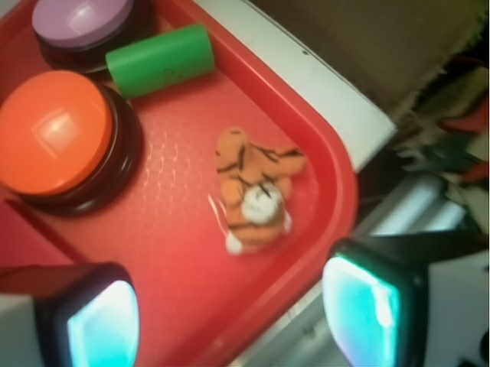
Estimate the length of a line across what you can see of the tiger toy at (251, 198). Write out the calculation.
Actual span: about 5.7 cm
Endpoints: (239, 254), (263, 146)
Span in the image = sqrt((263 - 239)^2 + (254 - 146)^2) = 111 px
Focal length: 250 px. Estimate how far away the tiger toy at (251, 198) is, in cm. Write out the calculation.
Distance from the camera = focal length * actual span / span in the image = 250 * 5.7 / 111 = 12.8 cm
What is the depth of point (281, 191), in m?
0.125
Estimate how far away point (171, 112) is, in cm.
16.1
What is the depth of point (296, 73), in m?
0.170
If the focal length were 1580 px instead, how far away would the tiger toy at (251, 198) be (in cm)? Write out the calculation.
Distance from the camera = focal length * actual span / span in the image = 1580 * 5.7 / 111 = 81.1 cm
